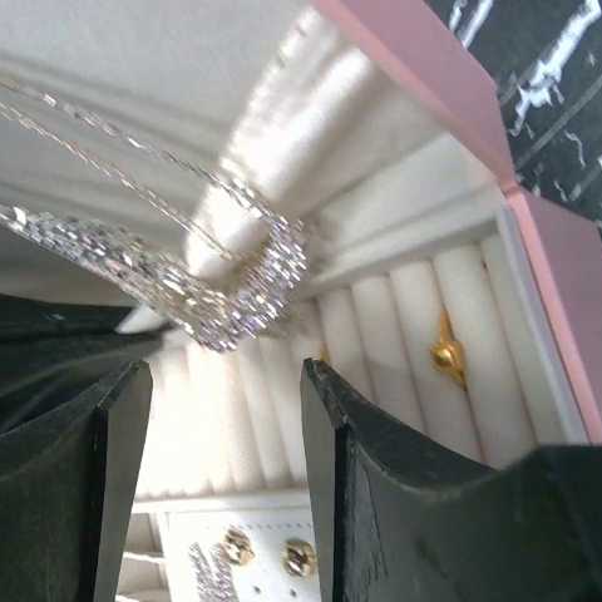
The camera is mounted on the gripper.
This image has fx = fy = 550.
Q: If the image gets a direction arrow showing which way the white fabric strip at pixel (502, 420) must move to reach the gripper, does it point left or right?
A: Left.
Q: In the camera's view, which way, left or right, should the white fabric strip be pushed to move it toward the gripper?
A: Left.
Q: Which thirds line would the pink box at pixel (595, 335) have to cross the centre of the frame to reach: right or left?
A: Left.
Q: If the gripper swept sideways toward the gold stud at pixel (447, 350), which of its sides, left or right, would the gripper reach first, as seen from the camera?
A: Left.
